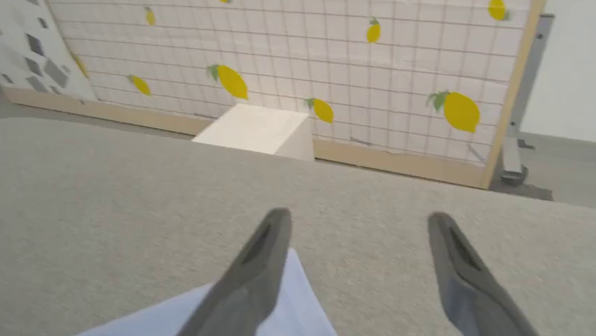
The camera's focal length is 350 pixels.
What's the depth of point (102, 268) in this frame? 10.8 in
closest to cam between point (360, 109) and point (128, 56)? point (360, 109)
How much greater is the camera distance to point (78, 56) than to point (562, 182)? 14.5 in
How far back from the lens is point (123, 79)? 45.7 in
